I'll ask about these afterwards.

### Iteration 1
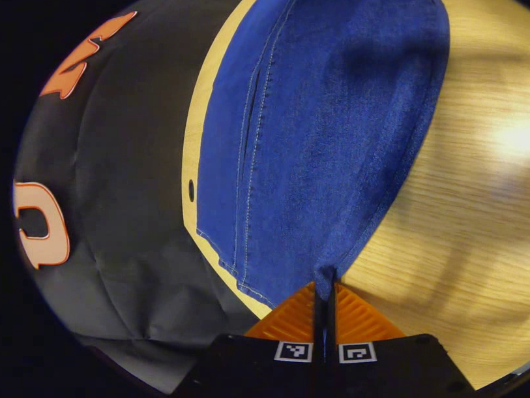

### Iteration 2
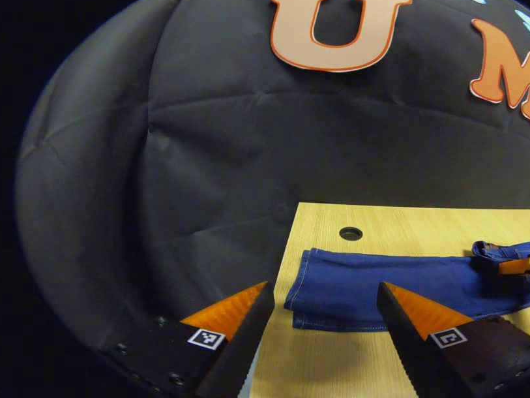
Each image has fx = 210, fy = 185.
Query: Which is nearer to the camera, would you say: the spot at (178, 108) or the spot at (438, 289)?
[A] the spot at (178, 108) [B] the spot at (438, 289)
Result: [B]
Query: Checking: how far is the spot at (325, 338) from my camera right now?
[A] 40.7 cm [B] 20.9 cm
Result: [B]
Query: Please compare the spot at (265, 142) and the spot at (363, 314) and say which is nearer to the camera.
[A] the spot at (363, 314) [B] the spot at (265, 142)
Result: [A]
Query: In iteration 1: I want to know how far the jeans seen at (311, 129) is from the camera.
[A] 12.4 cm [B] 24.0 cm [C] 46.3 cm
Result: [A]
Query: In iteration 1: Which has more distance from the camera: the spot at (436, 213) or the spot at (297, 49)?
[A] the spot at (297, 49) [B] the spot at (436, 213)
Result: [A]
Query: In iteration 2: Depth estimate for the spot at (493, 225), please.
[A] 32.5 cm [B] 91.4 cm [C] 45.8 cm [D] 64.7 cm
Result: [A]
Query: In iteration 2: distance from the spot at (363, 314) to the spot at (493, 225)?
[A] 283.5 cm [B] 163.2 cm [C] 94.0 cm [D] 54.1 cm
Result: [D]
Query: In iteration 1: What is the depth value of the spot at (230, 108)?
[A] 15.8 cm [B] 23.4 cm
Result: [B]
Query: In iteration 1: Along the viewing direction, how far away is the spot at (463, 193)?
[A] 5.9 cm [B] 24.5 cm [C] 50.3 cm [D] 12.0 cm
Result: [A]
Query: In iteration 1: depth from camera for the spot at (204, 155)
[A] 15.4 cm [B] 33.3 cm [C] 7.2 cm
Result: [B]
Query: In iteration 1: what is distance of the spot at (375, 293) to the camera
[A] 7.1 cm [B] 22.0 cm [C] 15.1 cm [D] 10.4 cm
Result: [D]
